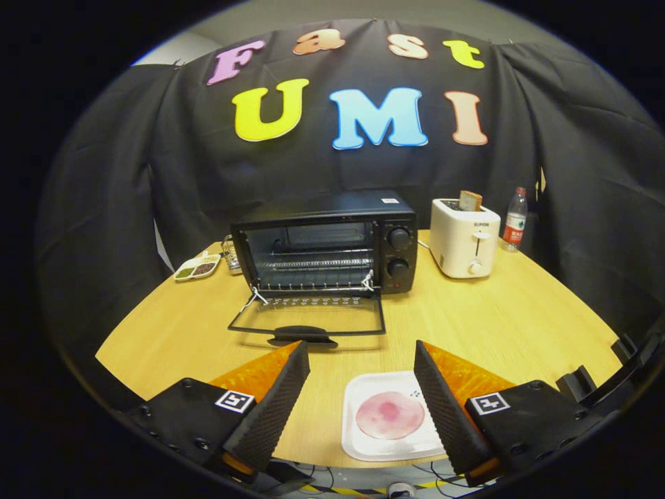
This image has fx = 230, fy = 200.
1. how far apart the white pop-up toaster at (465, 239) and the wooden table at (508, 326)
about 8.4 inches
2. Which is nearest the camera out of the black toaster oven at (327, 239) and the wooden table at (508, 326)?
the wooden table
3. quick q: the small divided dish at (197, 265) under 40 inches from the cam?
yep
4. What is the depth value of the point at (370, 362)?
about 11.1 inches
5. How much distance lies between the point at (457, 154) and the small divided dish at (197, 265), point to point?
about 40.8 inches
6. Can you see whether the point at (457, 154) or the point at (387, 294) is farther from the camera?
the point at (457, 154)
